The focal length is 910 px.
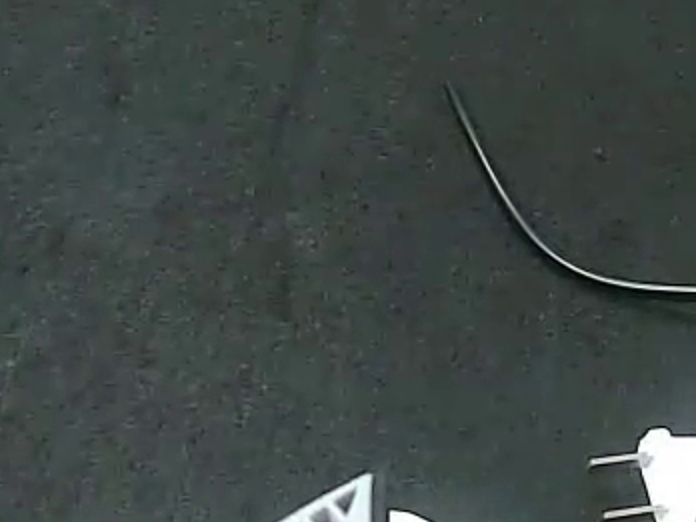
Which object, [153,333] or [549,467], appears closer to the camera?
[549,467]

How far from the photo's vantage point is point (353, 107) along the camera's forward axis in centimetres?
26.7

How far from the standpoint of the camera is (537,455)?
0.675 ft

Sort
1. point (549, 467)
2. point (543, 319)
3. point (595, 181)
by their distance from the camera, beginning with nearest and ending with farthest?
point (549, 467)
point (543, 319)
point (595, 181)

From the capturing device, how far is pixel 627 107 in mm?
260

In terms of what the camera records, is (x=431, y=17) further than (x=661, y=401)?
Yes

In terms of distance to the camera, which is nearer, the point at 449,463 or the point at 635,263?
the point at 449,463

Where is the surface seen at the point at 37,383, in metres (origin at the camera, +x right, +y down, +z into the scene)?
(-0.075, 0.030, 0.226)

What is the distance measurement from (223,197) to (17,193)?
5.6 cm

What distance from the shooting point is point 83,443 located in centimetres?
21.7

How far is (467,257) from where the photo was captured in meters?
0.237

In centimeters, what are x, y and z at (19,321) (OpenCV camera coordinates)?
(-8.2, 1.5, 23.6)

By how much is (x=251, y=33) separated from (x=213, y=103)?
2.9 cm

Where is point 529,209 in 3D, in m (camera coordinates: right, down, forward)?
(0.049, -0.014, 0.244)

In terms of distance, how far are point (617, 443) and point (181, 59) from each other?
0.554ft

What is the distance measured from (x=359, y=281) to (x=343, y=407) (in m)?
0.035

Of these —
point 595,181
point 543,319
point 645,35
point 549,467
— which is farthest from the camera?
point 645,35

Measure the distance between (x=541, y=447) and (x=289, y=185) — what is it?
10.0cm

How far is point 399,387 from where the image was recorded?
0.715 feet

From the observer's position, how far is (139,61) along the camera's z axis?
0.926 ft

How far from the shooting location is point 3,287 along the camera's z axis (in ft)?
0.795

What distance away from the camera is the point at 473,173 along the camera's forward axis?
25.1cm

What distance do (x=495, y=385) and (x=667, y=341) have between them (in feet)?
0.147
